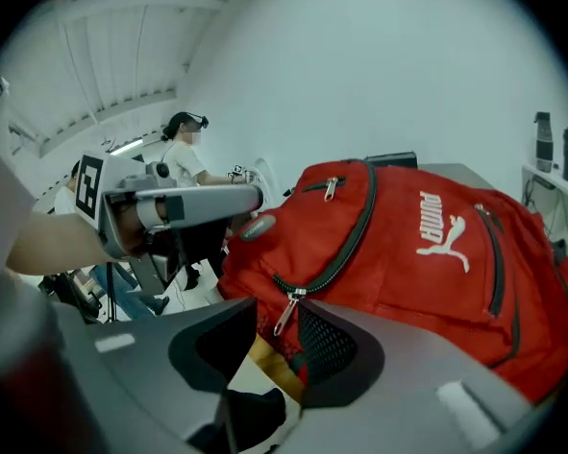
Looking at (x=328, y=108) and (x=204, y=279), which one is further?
(x=204, y=279)

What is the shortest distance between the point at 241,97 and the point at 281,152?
2.142 feet

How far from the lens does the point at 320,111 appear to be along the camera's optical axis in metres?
0.746

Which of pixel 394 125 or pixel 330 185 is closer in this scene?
pixel 330 185

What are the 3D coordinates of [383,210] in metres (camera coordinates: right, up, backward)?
(0.105, 0.017, -0.137)

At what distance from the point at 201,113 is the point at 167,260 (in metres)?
2.288

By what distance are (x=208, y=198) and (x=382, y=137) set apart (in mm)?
902

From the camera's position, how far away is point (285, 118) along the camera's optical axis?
0.908m

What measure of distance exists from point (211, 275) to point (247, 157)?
144.9 cm

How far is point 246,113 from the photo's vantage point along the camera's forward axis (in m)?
1.083

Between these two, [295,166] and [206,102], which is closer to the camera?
[295,166]

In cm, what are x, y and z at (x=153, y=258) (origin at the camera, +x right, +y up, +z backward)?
(-12.3, -3.0, -10.6)

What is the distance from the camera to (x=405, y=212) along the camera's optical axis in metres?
0.119

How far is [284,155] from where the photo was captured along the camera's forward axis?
1.090 meters

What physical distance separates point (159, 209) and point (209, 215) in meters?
0.043

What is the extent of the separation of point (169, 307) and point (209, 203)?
201.8 centimetres

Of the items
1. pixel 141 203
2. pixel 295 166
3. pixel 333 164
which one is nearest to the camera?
pixel 141 203

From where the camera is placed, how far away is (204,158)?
2.034 meters

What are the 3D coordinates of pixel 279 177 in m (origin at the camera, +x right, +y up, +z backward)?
(-0.039, 0.430, -1.213)

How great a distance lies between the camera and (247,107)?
1.040m

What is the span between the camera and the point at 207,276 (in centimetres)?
163.8

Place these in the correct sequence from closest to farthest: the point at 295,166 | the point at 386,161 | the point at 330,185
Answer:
the point at 330,185 → the point at 386,161 → the point at 295,166

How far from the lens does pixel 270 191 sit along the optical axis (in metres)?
1.247
